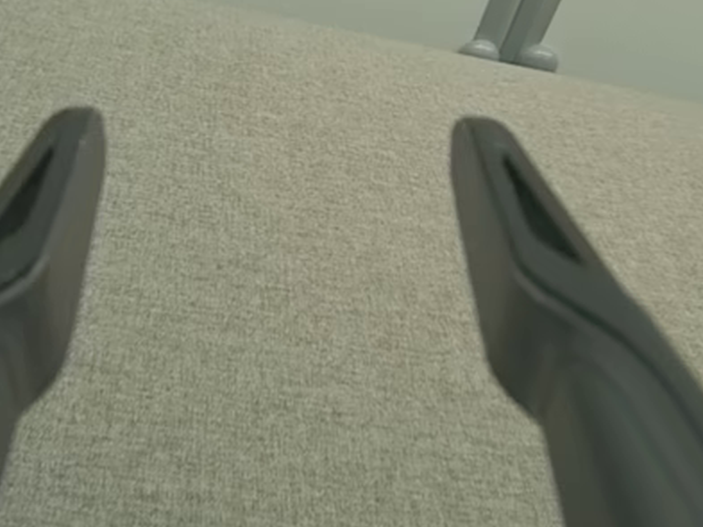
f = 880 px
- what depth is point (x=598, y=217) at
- 360 millimeters
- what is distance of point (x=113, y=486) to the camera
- 218 millimeters
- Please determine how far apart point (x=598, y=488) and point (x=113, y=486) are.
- 163 millimeters
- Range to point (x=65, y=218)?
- 91 millimeters
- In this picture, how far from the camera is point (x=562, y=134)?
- 407 millimeters
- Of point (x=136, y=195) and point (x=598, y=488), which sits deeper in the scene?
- point (x=136, y=195)
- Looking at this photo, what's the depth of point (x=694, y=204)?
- 388 millimeters
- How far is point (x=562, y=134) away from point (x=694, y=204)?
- 61 millimeters
